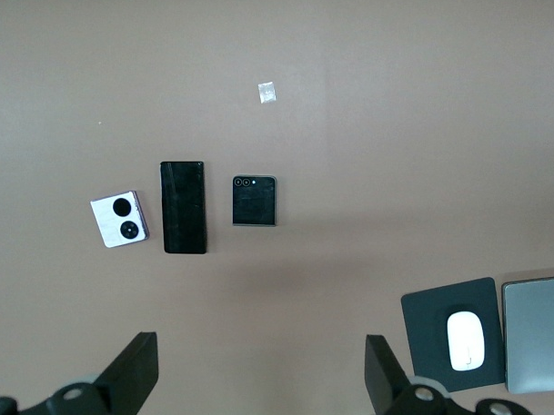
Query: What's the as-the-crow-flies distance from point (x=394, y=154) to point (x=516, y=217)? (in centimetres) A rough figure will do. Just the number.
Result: 23
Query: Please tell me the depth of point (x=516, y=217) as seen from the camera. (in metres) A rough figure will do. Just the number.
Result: 0.57
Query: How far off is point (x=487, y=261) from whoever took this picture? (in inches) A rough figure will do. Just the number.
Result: 23
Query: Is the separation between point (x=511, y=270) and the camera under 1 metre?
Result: yes
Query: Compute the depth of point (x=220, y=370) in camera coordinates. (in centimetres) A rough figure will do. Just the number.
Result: 65
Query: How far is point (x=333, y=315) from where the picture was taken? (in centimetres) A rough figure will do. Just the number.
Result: 62
